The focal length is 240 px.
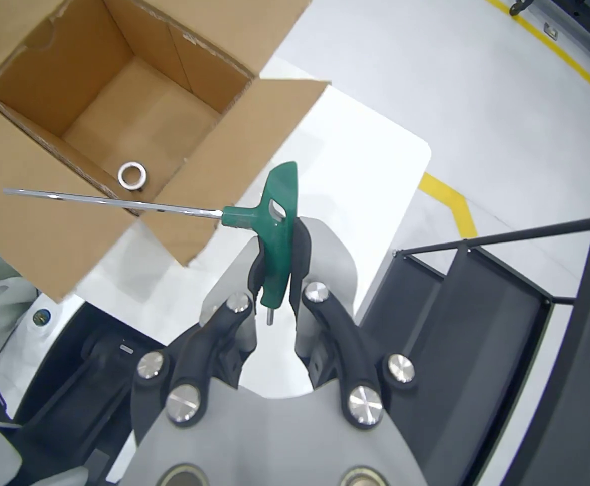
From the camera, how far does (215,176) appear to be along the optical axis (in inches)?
9.22

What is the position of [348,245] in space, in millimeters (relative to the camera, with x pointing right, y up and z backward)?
(99, -5, -464)

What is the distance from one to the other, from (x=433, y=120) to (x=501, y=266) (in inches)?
36.28

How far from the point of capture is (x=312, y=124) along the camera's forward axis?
18.63 inches

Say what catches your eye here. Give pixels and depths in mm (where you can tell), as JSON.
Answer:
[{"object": "box", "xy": [35, 219], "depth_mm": 229}, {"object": "T-handle hex key", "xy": [278, 225], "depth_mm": 120}, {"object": "ring", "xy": [132, 175]}]

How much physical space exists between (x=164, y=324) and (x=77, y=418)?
0.511 metres

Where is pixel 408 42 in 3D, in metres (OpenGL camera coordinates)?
(0.653, 1.154, -1.307)

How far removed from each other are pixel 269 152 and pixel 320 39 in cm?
147.0

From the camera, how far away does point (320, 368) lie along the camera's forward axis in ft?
0.262

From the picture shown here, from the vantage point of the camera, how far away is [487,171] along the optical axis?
1282 millimetres

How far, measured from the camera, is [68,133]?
39.4 centimetres

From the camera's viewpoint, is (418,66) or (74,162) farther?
(418,66)

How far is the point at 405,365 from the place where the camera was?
0.068 meters

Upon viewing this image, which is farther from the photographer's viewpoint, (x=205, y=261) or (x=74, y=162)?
(x=205, y=261)

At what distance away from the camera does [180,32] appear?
11.39 inches

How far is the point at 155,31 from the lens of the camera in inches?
12.44

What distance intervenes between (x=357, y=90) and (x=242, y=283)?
1431mm

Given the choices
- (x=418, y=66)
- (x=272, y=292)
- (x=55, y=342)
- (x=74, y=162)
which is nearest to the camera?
(x=272, y=292)
